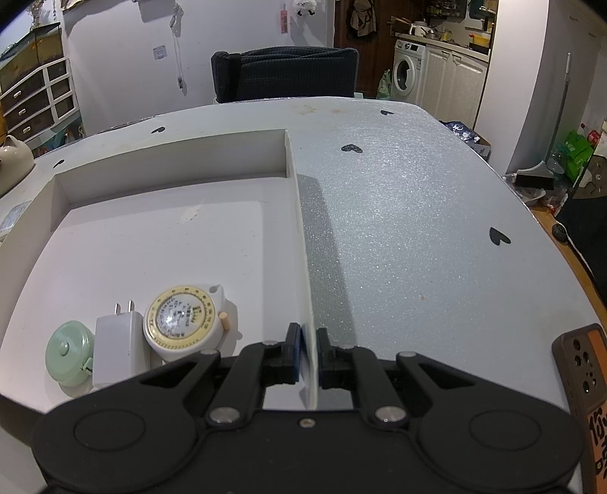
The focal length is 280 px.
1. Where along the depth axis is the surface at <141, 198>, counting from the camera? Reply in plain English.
It's about 267 millimetres away.
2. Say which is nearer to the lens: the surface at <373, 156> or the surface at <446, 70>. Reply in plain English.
The surface at <373, 156>, it seems.
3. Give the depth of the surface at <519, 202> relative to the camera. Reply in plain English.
It's about 278 millimetres away.
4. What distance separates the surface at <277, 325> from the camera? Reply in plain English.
It's about 171 millimetres away.
